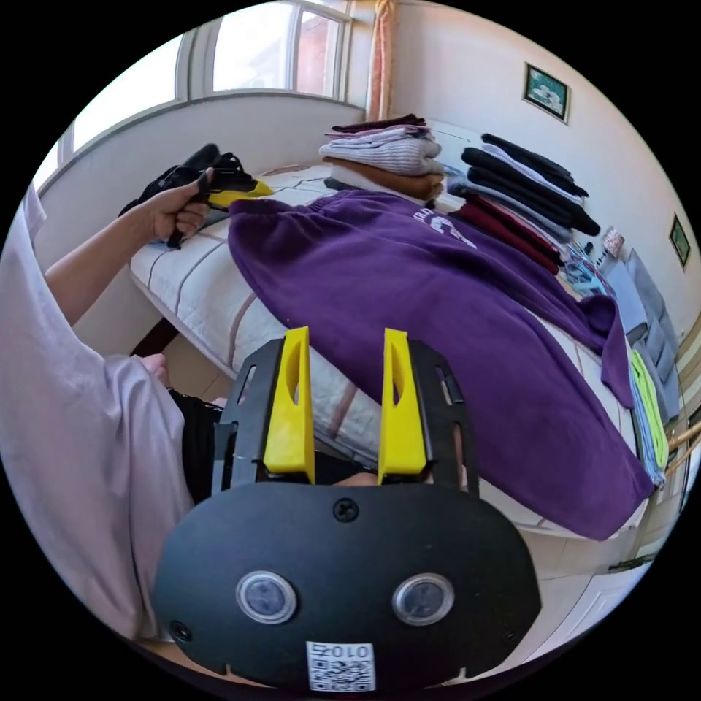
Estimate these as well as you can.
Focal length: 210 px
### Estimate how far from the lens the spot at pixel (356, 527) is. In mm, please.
approximately 42 mm

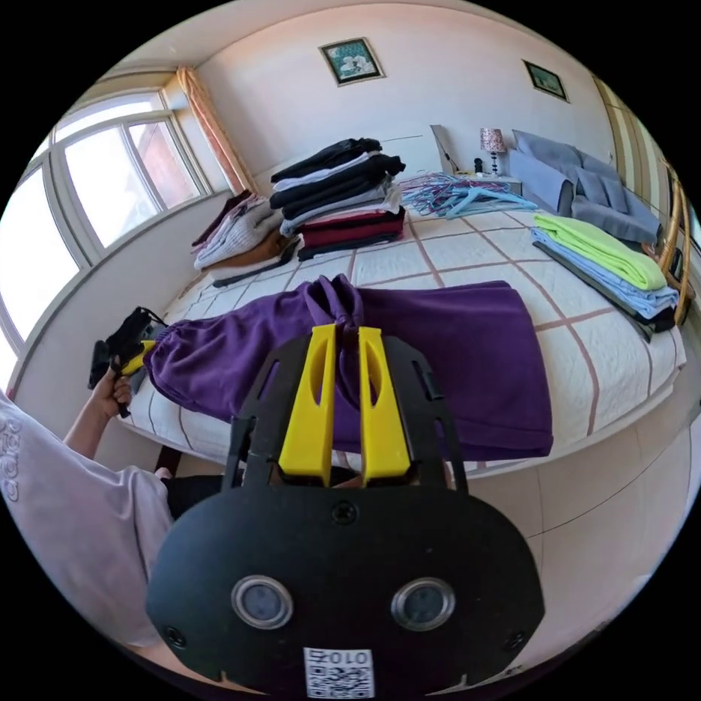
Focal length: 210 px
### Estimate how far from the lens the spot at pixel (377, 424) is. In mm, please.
approximately 72 mm

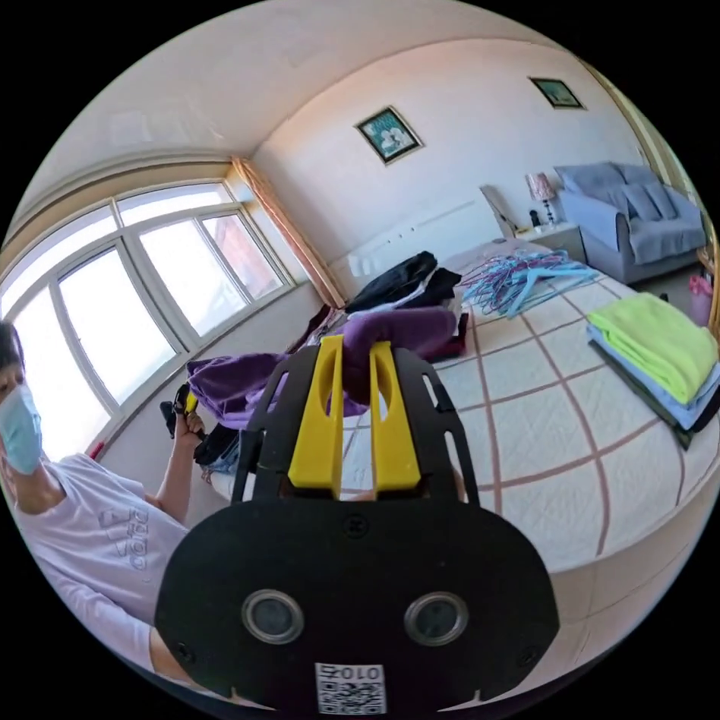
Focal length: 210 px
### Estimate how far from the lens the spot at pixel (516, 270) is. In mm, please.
approximately 699 mm

